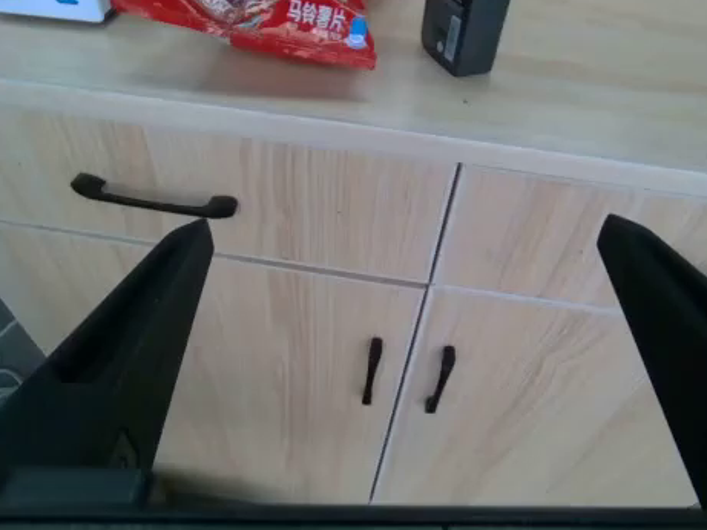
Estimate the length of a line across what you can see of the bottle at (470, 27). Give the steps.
Physical size ~ 6.3 cm
Opposite edges: (422, 27), (502, 27)
Size in the image = 502 - 422 = 80 px
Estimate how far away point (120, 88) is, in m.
0.345
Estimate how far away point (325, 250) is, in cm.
42.5
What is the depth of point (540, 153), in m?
0.337
